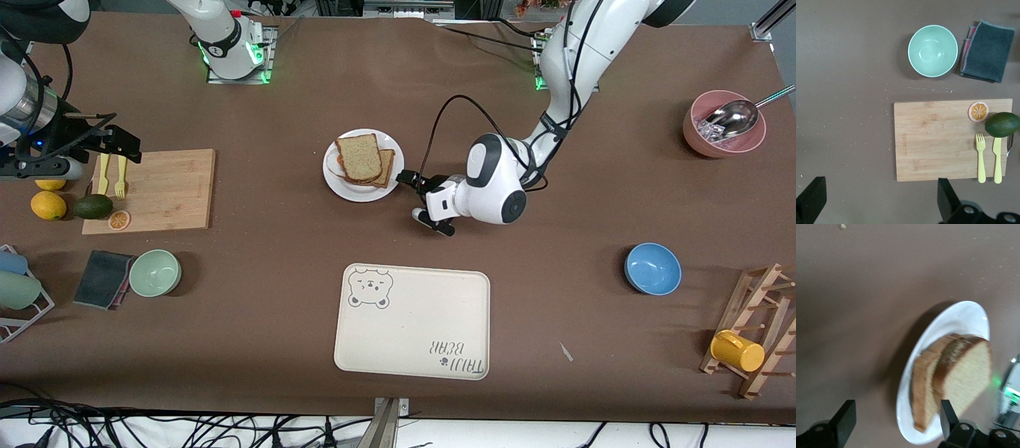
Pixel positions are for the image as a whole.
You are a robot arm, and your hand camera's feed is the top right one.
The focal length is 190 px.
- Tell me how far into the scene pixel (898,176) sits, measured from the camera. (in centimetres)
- That's 55.5 cm.
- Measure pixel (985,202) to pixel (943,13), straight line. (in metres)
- About 0.578 m apart.
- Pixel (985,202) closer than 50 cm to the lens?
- No
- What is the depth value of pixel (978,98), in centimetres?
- That's 54.1 cm.
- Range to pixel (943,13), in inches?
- The depth is 19.3 in.
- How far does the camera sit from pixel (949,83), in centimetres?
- I'd estimate 52.6 cm.
